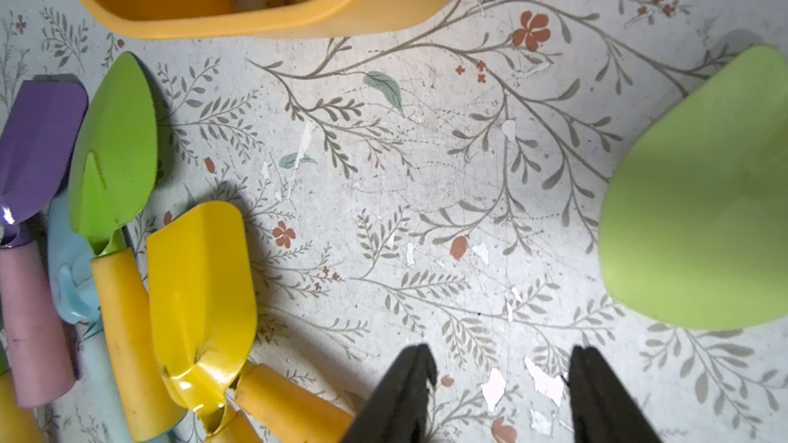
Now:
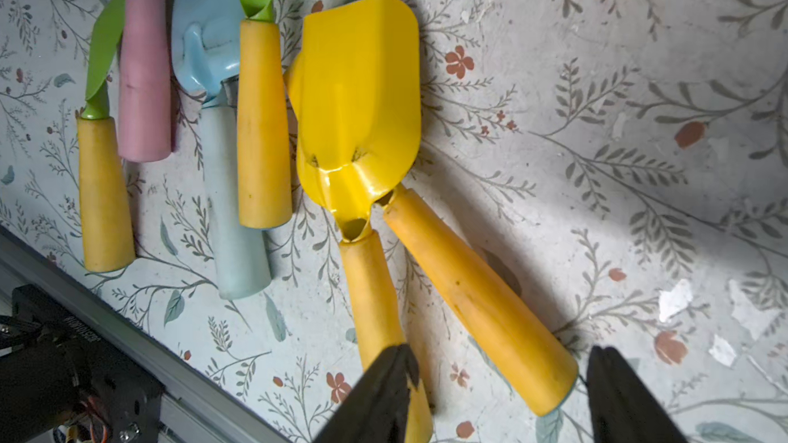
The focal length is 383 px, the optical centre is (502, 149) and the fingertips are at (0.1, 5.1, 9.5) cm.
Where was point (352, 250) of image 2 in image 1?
[215, 441]
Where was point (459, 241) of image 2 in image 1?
[311, 397]
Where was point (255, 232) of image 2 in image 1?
[157, 438]
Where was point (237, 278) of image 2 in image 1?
out of view
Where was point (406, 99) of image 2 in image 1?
[236, 288]
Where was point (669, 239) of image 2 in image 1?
[473, 338]
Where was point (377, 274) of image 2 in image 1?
out of view
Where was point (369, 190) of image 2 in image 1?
[219, 381]
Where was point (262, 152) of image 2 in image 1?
[137, 368]
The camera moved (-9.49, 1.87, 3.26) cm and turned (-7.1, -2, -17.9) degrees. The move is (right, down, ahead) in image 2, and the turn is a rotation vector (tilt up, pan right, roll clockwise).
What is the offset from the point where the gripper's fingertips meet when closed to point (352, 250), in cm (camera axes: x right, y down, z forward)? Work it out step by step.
Same point in image 1: (215, 441)
Lens distortion: small
Without the rotation = (215, 441) rotated by (7.1, 2, 17.9) degrees = (192, 279)
Shift in x = 192 - 352 = -160 px
Pixels from centre = 192 - 502 = -310 px
Depth = (focal length · move right - pixels from centre · move ahead) / shift = (383 · (-9.49) - (-310) · 3.26) / (-160) = (-3634.67 - (-1010.6)) / (-160) = -2624.07 / (-160) = 16.4 cm
Right of the camera ≈ -6.4 cm
Down from the camera ≈ 4.0 cm
From the fingertips = (right, down, depth) - fingertips = (-6.4, 4.0, 16.4) - (0.1, 5.1, 9.5) = (-6.5, -1.1, 6.9) cm
Would the fingertips close on that exact spot? no
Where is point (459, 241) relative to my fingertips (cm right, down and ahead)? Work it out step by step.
Same point in image 1: (311, 397)
Lens distortion: small
Without the rotation = (311, 397) rotated by (7.1, 2, 17.9) degrees = (283, 270)
Shift in x = 283 - 459 = -176 px
Pixels from centre = 283 - 502 = -219 px
Depth = (focal length · move right - pixels from centre · move ahead) / shift = (383 · (-9.49) - (-219) · 3.26) / (-176) = (-3634.67 - (-713.94)) / (-176) = -2920.73 / (-176) = 16.6 cm
Right of the camera ≈ -1.9 cm
Down from the camera ≈ 3.7 cm
From the fingertips = (right, down, depth) - fingertips = (-1.9, 3.7, 16.6) - (0.1, 5.1, 9.5) = (-2.0, -1.4, 7.1) cm
Would the fingertips close on that exact spot? no
